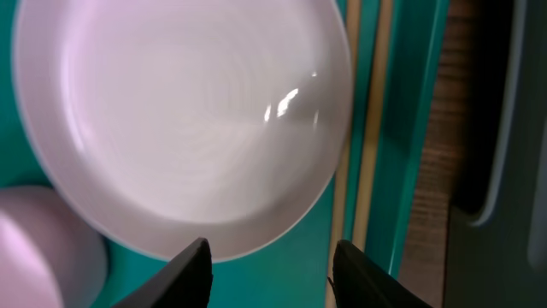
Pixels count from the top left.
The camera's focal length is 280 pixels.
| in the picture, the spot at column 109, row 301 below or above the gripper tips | below |
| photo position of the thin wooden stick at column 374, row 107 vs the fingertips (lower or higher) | higher |
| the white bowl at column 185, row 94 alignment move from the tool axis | left 48 mm, up 37 mm |
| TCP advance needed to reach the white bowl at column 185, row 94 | 81 mm |
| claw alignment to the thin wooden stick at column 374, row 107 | right 51 mm, up 35 mm |
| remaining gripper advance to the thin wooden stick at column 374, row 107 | 61 mm |
